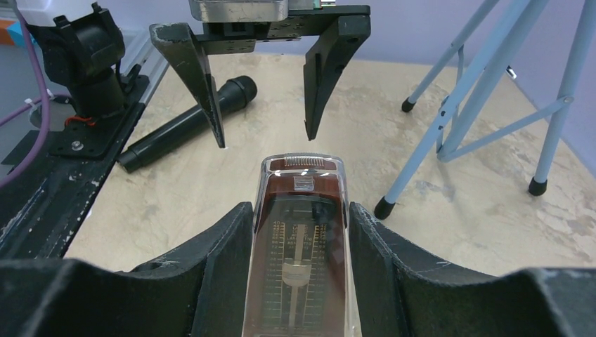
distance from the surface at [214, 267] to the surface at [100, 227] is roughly 0.339 metres
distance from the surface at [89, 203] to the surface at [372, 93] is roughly 0.473 metres
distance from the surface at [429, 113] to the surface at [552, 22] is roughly 0.337 metres
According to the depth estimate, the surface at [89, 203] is 0.362 metres from the camera.
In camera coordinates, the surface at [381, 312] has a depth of 0.083 metres.
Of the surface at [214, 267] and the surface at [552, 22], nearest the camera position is the surface at [214, 267].
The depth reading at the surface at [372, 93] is 0.567 metres.
